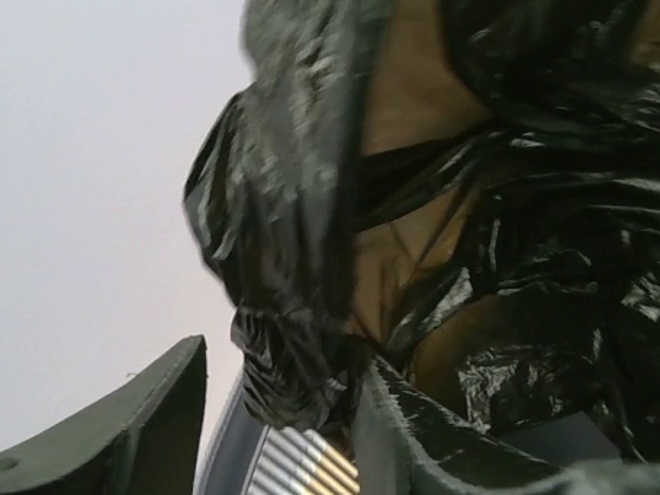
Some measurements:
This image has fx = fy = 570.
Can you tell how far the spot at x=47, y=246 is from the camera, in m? Maybe 0.410 m.
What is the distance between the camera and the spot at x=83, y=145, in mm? I'd say 432 mm.
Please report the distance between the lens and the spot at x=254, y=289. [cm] Close to 12.8 cm.
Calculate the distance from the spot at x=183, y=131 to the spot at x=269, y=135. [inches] About 15.9 in.
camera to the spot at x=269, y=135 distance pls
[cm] The depth is 11.8 cm.
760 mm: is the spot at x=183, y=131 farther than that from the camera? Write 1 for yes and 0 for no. 0
